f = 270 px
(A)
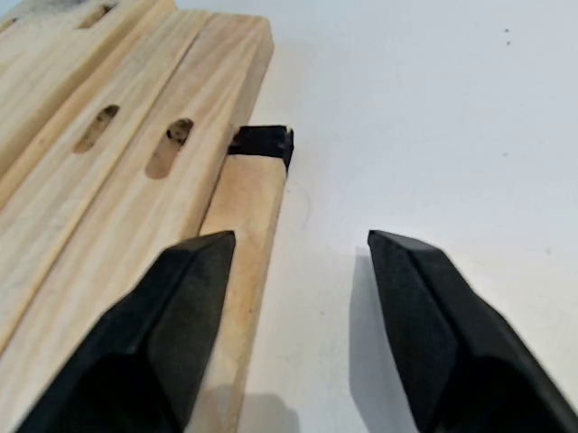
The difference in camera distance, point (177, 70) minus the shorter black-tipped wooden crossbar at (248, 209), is three centimetres.
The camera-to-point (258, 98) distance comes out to fifteen centimetres.
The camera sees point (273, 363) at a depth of nine centimetres.
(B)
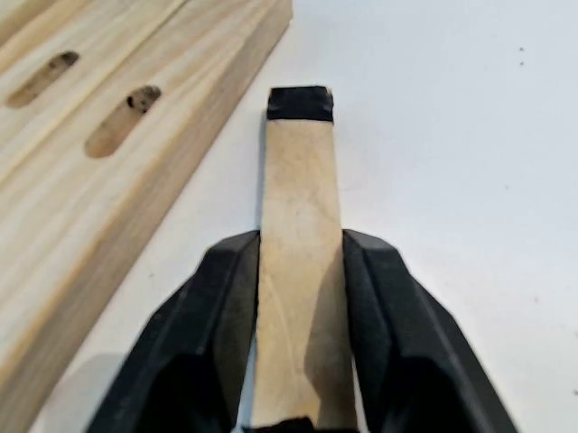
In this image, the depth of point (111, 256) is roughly nine centimetres.
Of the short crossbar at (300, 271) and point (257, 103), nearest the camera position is the short crossbar at (300, 271).
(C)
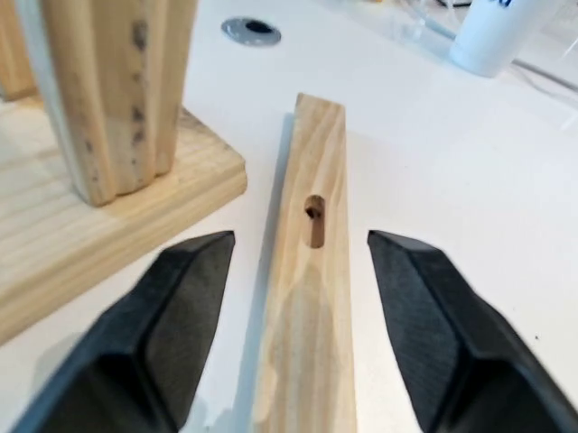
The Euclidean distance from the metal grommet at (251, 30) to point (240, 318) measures twenty-eight centimetres.
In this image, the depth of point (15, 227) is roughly ten centimetres.
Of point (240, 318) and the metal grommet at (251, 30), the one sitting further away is the metal grommet at (251, 30).
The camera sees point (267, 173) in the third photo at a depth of seventeen centimetres.
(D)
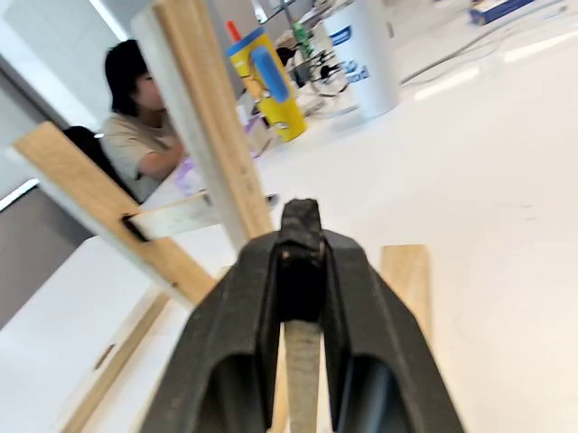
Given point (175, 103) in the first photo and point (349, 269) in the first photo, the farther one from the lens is point (175, 103) in the first photo.
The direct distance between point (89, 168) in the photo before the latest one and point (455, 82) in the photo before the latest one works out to thirty-five centimetres.
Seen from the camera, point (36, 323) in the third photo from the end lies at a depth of seven centimetres.
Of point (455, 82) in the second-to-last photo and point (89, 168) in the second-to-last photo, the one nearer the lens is point (89, 168) in the second-to-last photo.
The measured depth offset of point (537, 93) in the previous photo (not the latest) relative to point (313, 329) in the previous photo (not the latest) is twenty-two centimetres.
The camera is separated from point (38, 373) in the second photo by seven centimetres.
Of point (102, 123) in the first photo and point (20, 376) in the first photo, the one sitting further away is point (102, 123) in the first photo.
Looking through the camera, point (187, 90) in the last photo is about thirteen centimetres away.
